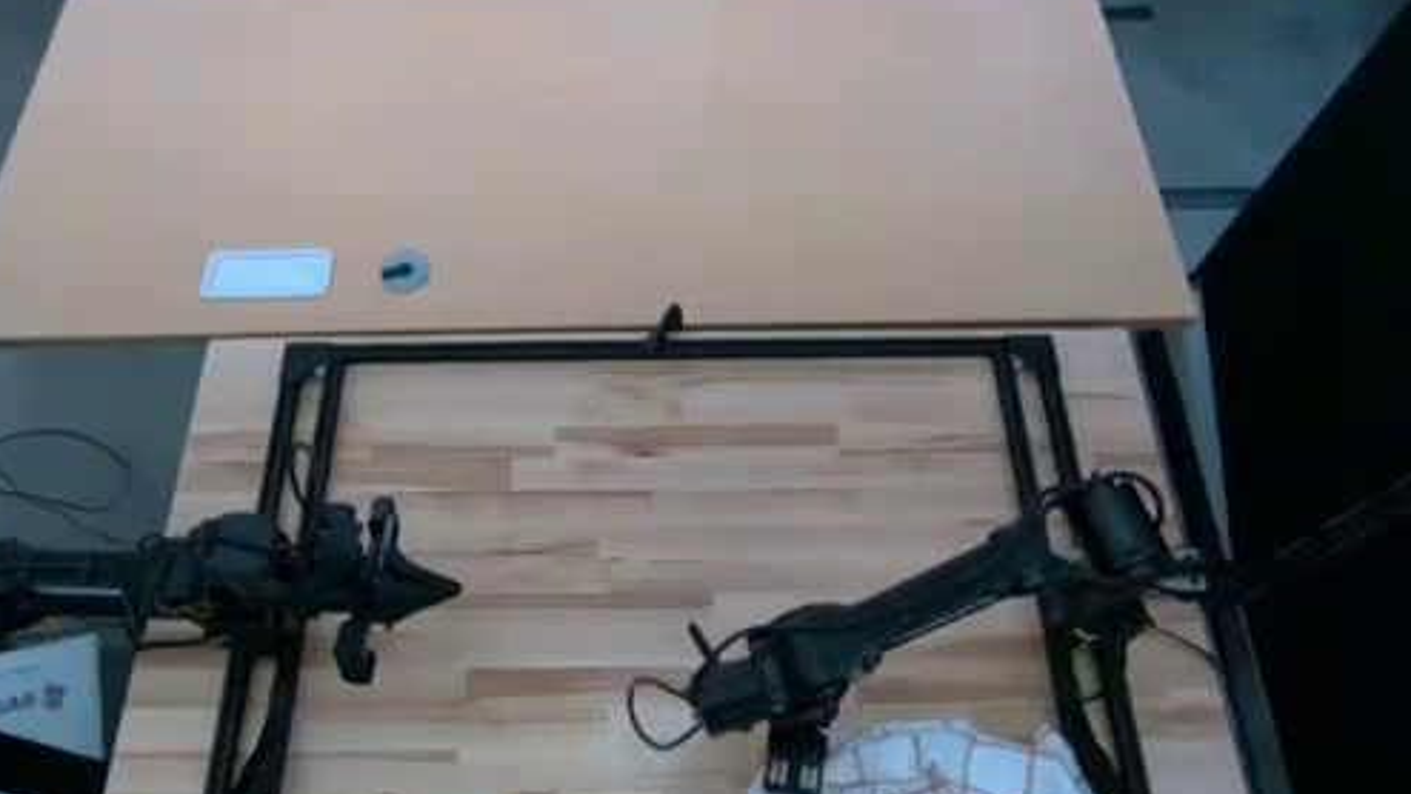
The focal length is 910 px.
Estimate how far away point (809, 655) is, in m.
0.731
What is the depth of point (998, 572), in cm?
66.8
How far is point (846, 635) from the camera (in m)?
0.722
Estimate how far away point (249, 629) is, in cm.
91.4
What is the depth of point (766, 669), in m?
0.779
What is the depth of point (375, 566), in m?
0.898
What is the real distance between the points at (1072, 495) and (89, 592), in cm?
88.0
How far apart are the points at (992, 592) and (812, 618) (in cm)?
14.2
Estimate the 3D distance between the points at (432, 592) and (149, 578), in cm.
25.9
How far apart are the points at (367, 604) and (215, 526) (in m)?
0.147
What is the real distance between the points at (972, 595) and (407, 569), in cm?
51.9
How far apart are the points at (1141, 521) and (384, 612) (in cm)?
64.8
